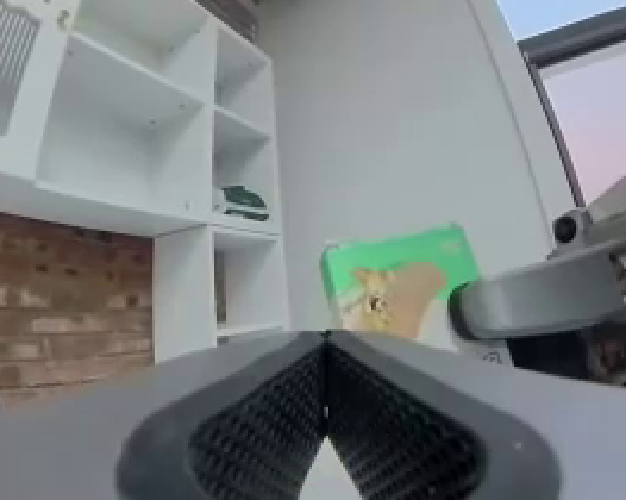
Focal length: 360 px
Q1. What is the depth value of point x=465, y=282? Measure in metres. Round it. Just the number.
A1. 0.16

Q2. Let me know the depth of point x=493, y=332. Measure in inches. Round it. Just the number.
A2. 6

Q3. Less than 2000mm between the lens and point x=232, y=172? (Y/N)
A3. Y

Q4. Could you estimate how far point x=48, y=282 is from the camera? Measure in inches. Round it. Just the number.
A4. 32

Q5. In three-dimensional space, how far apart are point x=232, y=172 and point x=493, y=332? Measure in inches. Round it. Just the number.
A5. 46

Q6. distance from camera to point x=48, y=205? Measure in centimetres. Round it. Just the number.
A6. 64

